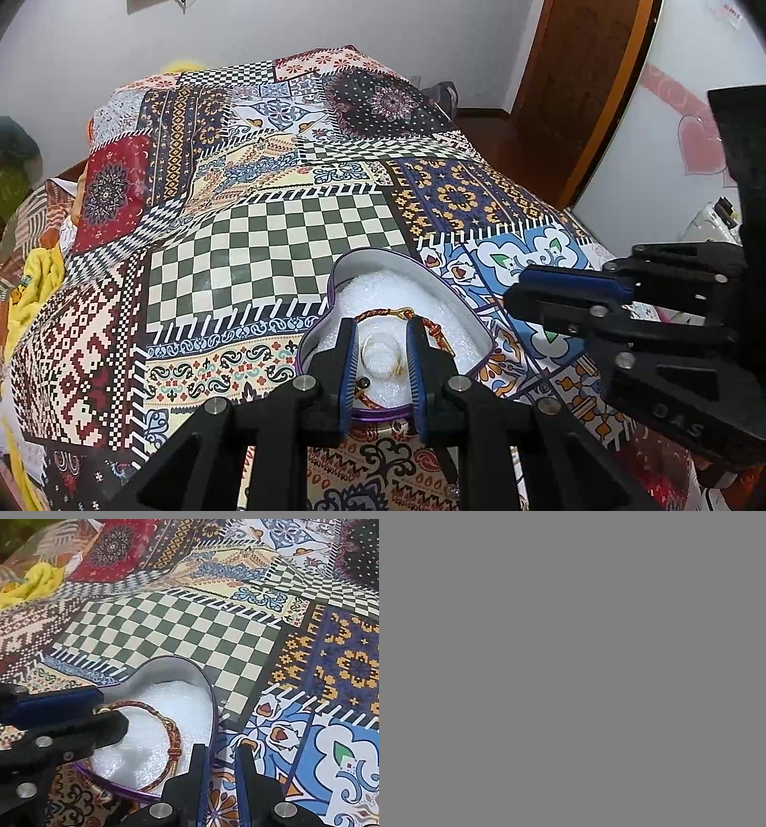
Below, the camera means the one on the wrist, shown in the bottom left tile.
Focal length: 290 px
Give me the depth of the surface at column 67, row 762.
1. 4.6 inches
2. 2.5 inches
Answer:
1
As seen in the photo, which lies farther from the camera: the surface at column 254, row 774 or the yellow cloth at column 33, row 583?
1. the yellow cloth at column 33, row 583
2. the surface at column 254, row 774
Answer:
1
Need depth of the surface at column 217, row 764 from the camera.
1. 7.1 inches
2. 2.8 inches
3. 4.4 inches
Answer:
1
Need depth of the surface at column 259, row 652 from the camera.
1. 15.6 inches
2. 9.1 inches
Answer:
2
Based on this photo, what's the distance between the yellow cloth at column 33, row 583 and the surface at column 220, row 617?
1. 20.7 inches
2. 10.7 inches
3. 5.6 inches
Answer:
1
